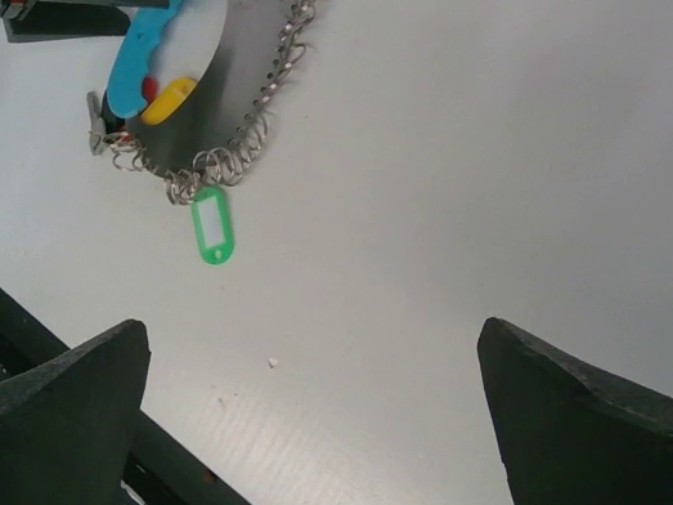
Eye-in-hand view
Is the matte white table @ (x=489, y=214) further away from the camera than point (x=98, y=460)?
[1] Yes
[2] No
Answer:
1
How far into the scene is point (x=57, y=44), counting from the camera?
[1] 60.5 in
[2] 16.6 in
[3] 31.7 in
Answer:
2
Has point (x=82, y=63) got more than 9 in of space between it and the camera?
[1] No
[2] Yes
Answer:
2
